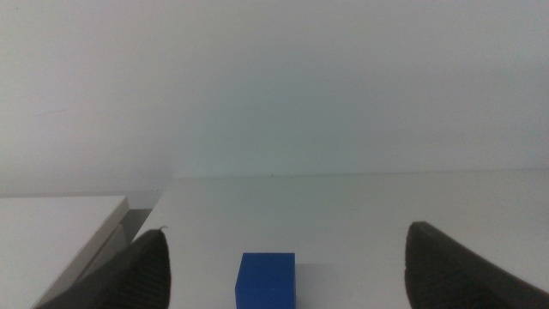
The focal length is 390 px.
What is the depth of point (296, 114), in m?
0.62
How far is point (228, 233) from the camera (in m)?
0.51
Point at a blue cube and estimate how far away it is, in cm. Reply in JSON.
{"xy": [266, 280], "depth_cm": 34.6}
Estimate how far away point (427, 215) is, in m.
0.52
